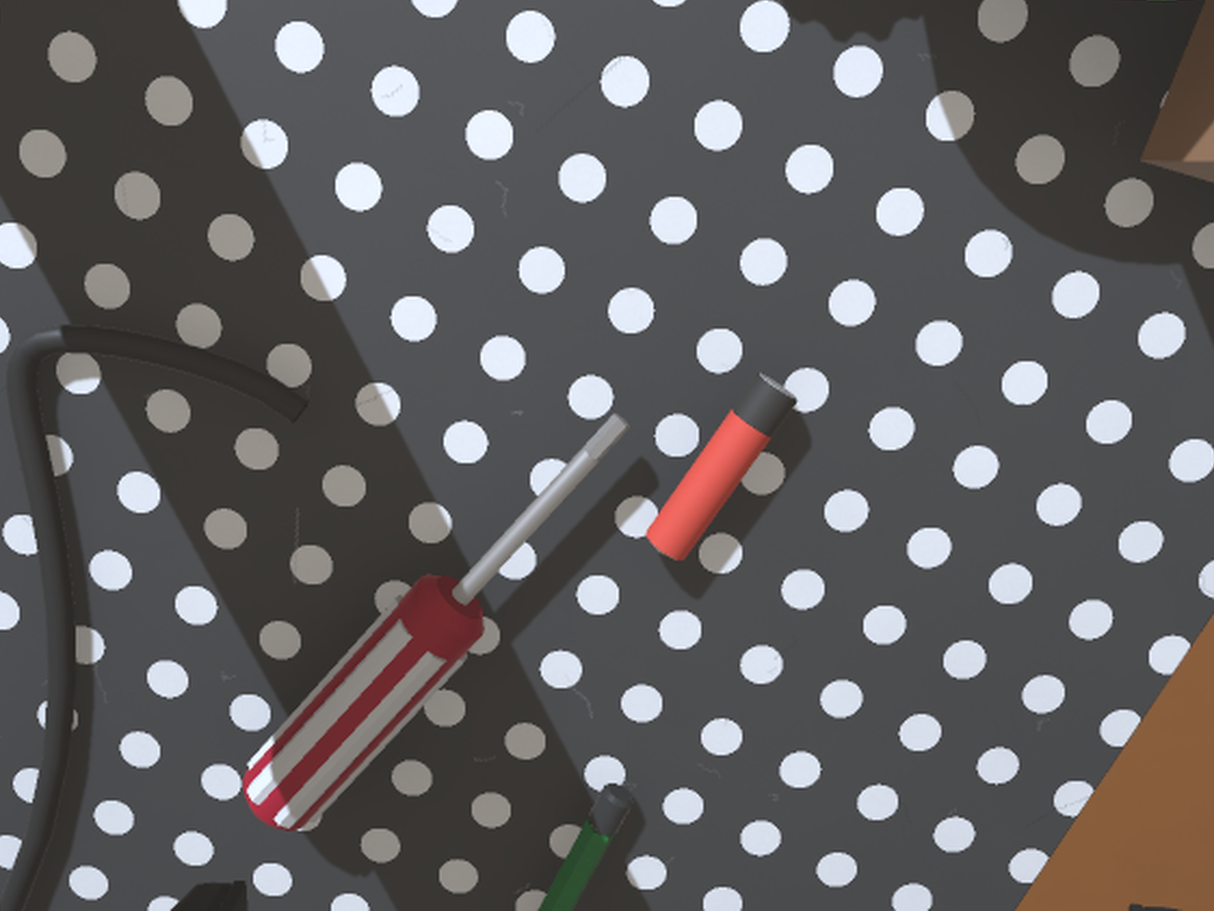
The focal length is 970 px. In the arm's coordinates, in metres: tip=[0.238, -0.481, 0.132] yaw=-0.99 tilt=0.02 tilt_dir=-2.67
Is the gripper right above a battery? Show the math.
Battery: at (721, 466)
Where the gripper would land: (639, 501)
Offset right in the image ≈ 0.017 m
Offset up in the image ≈ 0.011 m
Image right, in the arm's axes = (cos(yaw), sin(yaw)) = (cos(-0.99), sin(-0.99)) = (0.549, -0.836)
Image up, in the arm's axes = (-sin(yaw), cos(yaw)) = (0.836, 0.549)
Move = offset right × image right + offset up × image up = 0.017 × (0.549, -0.836) + 0.011 × (0.836, 0.549) = (0.019, -0.008) m
Goal = tip + move = (0.238, -0.481) + (0.019, -0.008) = (0.257, -0.489) m
Distance to move = √(0.019² + (-0.008)²) = 0.021 m
Lined up (within 0.02 m)? 0.021 ≥ 0.02, so no
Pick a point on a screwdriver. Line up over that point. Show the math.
Screwdriver: at (392, 671)
Where the gripper would land: (639, 501)
Offset right in the image ≈ -0.053 m
Offset up in the image ≈ -0.033 m
Image right, in the arm's axes = (cos(yaw), sin(yaw)) = (cos(-0.99), sin(-0.99)) = (0.549, -0.836)
Image up, in the arm's axes = (-sin(yaw), cos(yaw)) = (0.836, 0.549)
Move = offset right × image right + offset up × image up = -0.053 × (0.549, -0.836) + (-0.033) × (0.836, 0.549) = (-0.057, 0.026) m
Goal = tip + move = (0.238, -0.481) + (-0.057, 0.026) = (0.181, -0.455) m
Distance to move = √((-0.057)² + 0.026²) = 0.063 m
Lined up already (within 0.02 m)? 0.063 ≥ 0.02, so no
